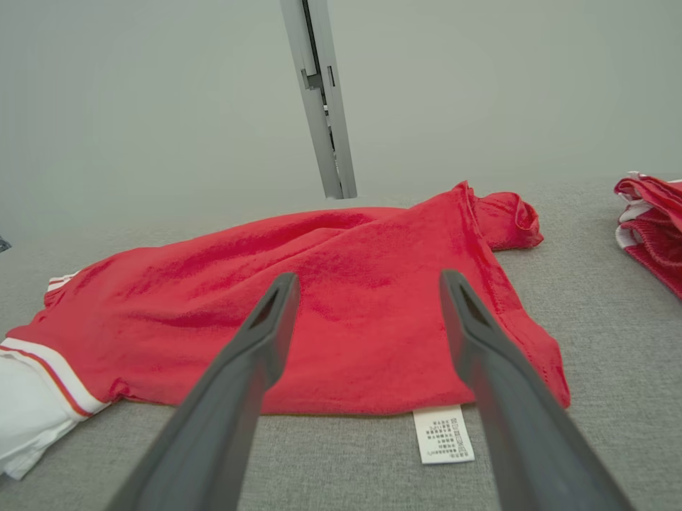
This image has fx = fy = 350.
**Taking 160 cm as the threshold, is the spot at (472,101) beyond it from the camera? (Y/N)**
N

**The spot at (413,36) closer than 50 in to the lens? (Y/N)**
Y

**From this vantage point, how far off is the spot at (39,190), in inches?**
about 35.8 in

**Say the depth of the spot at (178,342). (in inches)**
about 9.6 in

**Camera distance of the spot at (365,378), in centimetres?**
about 20.0 cm

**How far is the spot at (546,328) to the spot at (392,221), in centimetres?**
about 13.4 cm

